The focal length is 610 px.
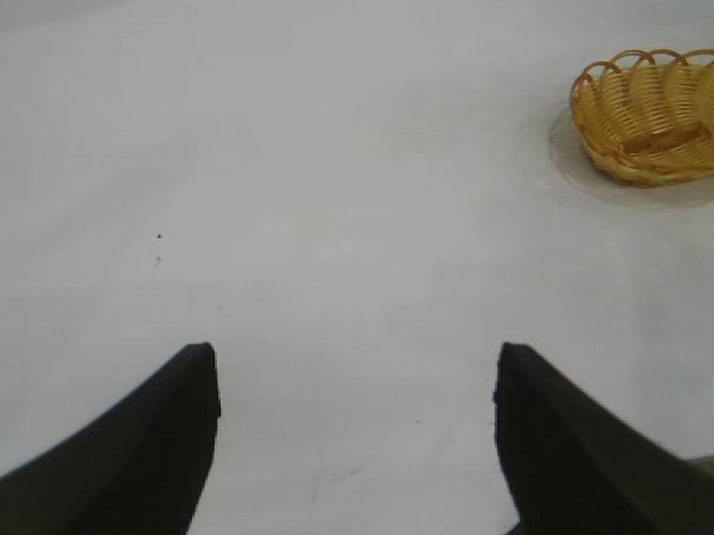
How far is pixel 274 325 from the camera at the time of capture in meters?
0.390

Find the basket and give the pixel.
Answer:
[654,118]

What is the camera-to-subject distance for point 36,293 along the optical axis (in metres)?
0.399

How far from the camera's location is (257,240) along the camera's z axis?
42.6cm

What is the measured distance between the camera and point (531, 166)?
1.543 feet

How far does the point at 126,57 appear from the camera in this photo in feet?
1.745

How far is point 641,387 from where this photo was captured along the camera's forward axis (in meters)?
0.371

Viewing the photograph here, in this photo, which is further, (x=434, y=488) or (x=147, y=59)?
(x=147, y=59)

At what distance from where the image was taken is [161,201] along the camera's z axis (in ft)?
1.457

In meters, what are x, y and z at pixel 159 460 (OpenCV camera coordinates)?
(-0.029, 0.029, 0.092)

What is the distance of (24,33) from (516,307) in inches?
19.21

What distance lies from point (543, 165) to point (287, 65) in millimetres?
234

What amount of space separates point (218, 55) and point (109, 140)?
0.129 meters

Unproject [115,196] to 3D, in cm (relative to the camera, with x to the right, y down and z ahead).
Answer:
(-17.5, -5.2, 44.5)

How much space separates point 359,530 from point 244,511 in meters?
0.061

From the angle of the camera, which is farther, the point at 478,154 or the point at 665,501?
the point at 478,154

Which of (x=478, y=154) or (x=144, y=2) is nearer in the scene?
(x=478, y=154)

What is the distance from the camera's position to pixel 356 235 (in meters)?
0.430
